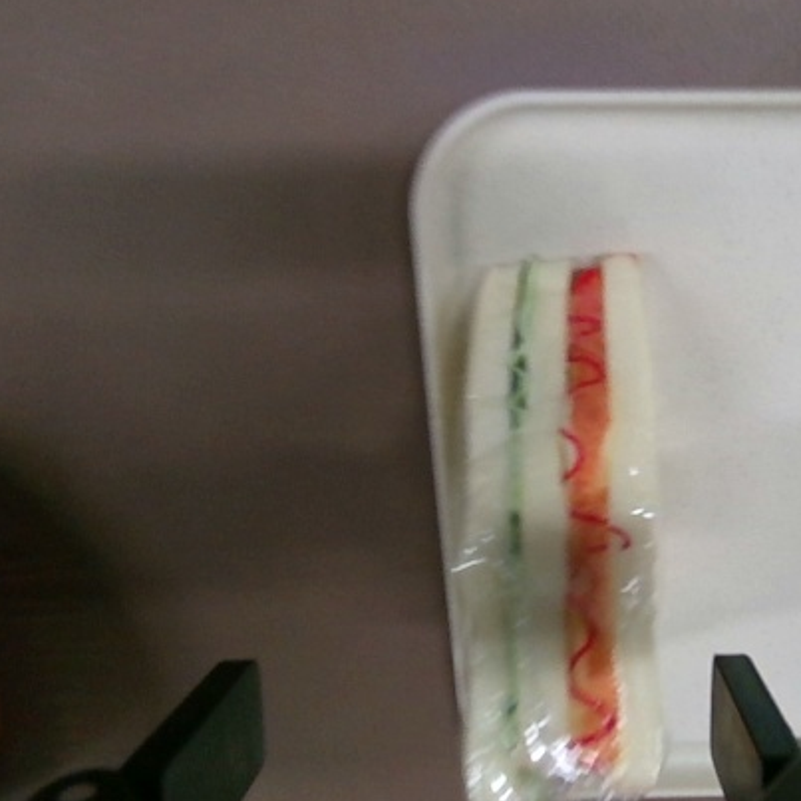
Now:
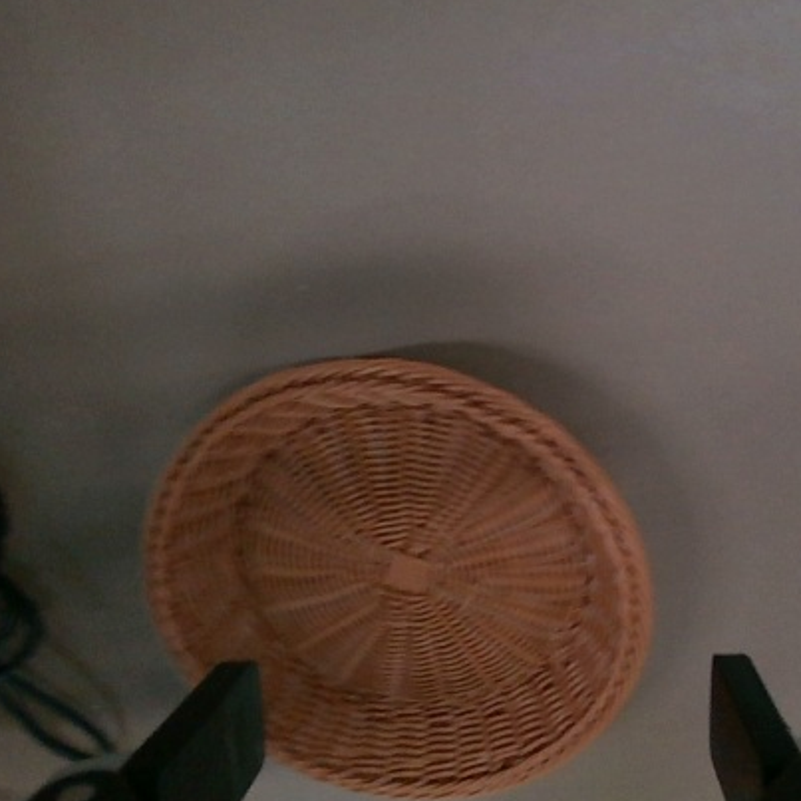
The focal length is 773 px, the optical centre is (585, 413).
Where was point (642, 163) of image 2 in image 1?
out of view
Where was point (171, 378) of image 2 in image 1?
out of view
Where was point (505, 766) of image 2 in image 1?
out of view
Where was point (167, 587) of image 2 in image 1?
out of view
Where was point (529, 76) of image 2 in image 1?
out of view
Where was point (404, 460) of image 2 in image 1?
out of view
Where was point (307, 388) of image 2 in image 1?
out of view
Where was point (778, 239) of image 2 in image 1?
[175, 171]
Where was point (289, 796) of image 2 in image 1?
out of view
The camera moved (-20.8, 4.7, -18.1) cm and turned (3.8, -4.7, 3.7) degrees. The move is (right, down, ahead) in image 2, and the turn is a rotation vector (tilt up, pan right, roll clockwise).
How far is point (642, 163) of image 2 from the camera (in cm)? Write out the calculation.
In image 1: out of view, so can't triangulate
Depth by eye ≈ 40.6 cm
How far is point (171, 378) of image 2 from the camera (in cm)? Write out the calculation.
In image 1: out of view, so can't triangulate
Depth by eye ≈ 45.6 cm
